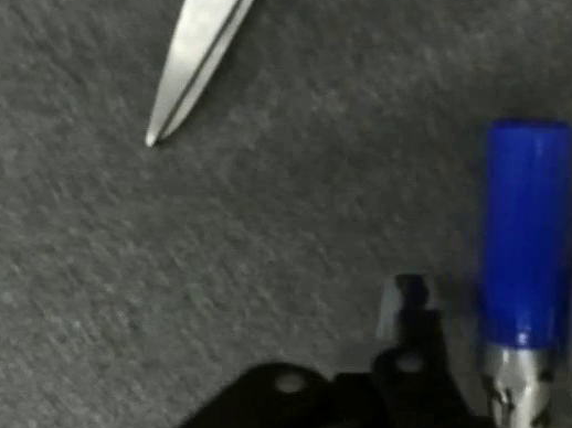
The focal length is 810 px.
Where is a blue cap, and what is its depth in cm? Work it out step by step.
Pixel: (527, 143)
Edge pixels: (524, 347), (529, 121)
Apparent span = √((529 − 524)² + (347 − 121)²) = 226 px
Physical span ≈ 4.5 cm
Distance from the camera = focal length × physical span / apparent span = 810 × 4.5 / 226 = 16.1 cm
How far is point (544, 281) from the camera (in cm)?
16.0
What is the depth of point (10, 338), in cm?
18.5
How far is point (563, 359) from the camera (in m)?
0.173
